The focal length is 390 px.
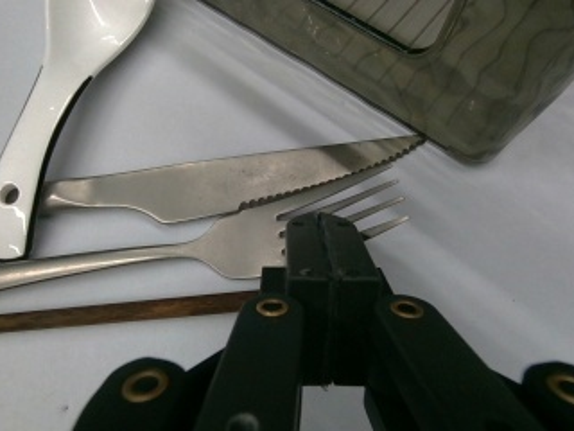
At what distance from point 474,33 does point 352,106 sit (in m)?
0.053

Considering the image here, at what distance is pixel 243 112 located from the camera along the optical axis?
14.4cm

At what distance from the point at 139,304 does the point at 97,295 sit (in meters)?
0.015

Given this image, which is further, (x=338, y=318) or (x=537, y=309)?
(x=537, y=309)

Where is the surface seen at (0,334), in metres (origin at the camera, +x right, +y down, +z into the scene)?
(-0.085, 0.035, 0.112)

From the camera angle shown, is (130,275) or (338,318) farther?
(130,275)

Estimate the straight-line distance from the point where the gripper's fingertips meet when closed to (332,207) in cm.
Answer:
2.2

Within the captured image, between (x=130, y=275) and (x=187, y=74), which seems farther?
(x=187, y=74)

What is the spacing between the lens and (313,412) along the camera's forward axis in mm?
100

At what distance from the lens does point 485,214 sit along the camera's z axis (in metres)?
0.131

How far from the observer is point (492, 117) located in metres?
0.116

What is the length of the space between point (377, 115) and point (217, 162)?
61 millimetres

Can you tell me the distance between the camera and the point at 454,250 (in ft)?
0.416

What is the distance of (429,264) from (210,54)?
0.113 m

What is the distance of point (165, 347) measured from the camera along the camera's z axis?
0.112 m

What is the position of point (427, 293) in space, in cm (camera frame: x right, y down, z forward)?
(4.4, 2.4, 12.2)

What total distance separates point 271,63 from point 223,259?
3.16 inches

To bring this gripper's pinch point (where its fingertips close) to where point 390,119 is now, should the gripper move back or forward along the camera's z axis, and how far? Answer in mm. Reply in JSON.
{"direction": "forward", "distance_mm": 32}

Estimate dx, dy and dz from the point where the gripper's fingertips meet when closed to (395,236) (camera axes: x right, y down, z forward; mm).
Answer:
(29, 0, 16)

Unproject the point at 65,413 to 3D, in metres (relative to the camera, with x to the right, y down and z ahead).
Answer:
(-0.061, 0.055, 0.105)

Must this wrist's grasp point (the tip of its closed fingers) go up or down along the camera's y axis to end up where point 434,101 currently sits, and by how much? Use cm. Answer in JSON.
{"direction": "up", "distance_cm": 4.3}

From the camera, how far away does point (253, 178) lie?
13.2 centimetres

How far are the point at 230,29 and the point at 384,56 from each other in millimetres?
69

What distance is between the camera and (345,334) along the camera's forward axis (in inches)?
2.85

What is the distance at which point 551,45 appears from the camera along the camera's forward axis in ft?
0.295

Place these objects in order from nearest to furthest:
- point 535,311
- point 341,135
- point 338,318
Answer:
point 338,318 < point 535,311 < point 341,135

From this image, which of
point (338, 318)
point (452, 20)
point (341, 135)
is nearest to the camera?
point (338, 318)
